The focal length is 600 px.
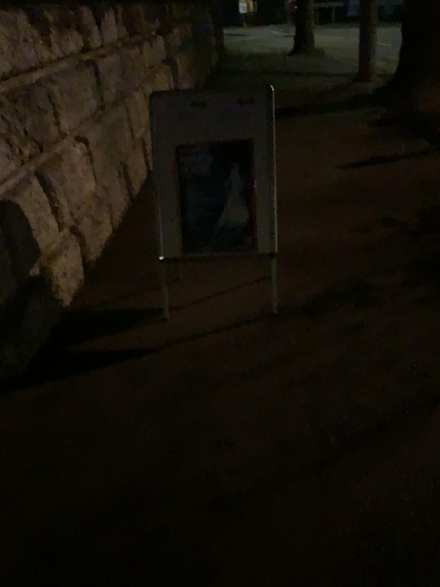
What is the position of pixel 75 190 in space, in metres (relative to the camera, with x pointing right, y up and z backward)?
(-0.94, 0.67, -3.94)

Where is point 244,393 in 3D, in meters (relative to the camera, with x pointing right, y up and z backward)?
(0.11, -0.43, -2.61)

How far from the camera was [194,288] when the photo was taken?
3.70m

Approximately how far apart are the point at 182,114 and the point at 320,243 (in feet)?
5.15

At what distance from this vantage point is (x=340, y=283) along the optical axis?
12.0 feet

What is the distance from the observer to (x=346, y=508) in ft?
6.31

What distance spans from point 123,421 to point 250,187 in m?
1.39

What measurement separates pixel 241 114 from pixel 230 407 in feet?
5.04

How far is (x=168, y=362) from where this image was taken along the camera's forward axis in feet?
9.56

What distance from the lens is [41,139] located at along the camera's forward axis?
340 centimetres

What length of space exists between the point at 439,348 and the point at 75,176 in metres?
2.51

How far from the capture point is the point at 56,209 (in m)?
3.53

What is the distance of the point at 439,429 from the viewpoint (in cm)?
226

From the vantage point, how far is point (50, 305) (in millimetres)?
3224

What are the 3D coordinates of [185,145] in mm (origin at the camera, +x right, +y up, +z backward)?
(-180, 776, -3151)

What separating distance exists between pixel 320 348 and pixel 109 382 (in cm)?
103

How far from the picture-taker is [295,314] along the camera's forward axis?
3.31 m
